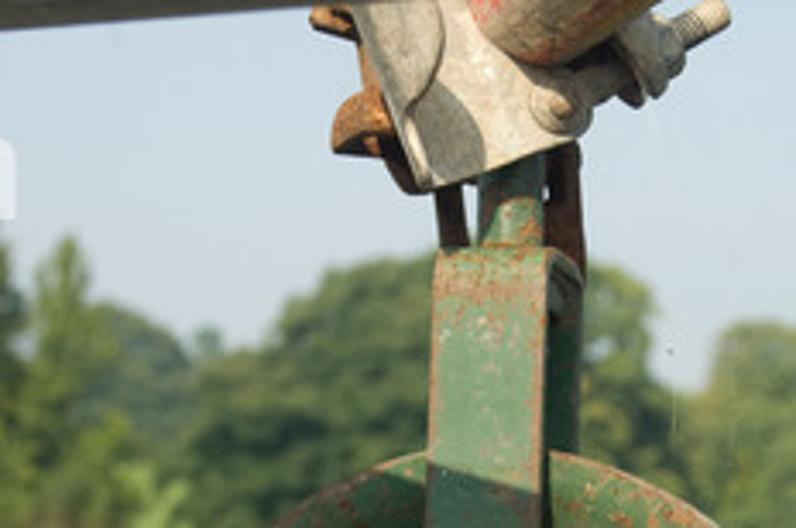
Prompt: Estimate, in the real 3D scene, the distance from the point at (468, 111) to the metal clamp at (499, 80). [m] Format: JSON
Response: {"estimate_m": 0.02}

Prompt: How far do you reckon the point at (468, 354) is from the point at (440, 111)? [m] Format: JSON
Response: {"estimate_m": 0.09}

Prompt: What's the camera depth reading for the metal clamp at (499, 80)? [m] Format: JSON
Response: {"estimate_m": 1.23}

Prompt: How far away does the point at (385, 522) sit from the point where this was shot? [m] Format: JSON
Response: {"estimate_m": 1.26}

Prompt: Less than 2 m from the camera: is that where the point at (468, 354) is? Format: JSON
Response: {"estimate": true}

